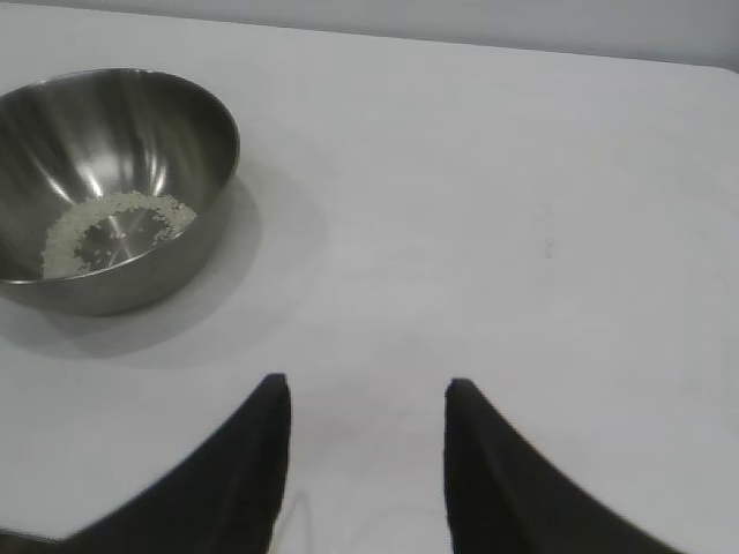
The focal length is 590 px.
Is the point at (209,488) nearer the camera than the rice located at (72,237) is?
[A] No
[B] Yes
B
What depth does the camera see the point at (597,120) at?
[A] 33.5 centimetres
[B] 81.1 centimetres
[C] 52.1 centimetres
C
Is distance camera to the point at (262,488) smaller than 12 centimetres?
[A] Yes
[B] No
A
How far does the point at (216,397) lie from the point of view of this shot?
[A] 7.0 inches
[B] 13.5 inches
B
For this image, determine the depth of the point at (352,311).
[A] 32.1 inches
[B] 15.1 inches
B
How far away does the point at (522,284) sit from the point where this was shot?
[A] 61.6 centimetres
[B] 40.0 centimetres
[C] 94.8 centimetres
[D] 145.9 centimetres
B
